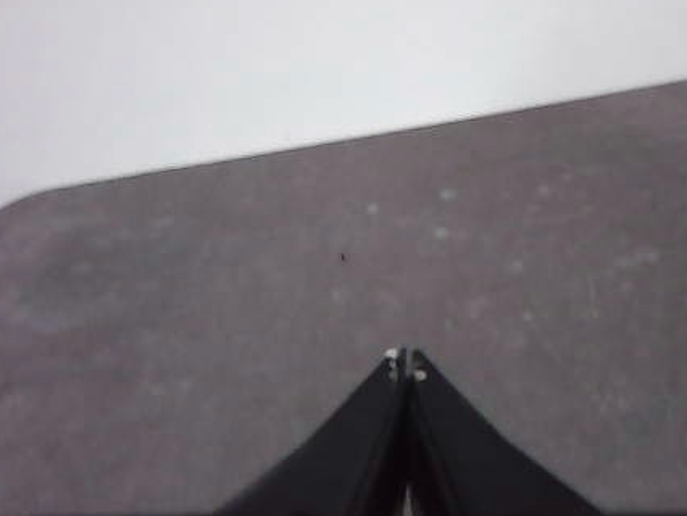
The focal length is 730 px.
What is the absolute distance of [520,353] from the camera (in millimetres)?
410

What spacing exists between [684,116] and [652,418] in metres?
0.44

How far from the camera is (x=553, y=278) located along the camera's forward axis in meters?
0.47

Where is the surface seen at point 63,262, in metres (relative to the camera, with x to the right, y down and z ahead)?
(-0.231, 0.003, 0.634)

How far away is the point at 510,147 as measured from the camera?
0.69 metres

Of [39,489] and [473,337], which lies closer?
[39,489]

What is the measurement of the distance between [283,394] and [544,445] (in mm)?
148

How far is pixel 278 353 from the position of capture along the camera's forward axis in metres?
0.46

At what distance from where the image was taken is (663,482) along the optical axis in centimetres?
31.3

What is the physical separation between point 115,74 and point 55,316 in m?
0.30

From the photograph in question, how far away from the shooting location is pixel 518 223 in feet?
1.80

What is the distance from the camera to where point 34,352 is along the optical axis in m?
0.51

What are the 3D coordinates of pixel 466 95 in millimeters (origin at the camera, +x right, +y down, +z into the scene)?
(134, -176, 780)

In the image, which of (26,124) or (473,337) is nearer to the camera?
(473,337)

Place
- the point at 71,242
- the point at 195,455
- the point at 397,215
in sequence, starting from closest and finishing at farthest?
the point at 195,455 < the point at 397,215 < the point at 71,242

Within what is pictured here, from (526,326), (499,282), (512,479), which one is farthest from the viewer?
(499,282)

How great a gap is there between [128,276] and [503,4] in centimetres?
45.7

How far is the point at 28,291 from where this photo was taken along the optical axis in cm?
59.4

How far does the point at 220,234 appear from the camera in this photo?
626 mm

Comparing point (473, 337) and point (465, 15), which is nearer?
point (473, 337)

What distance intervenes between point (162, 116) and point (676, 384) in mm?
583

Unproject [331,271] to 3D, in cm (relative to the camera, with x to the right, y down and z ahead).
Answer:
(-0.9, 1.0, 53.6)

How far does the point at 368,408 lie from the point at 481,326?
34.2 cm
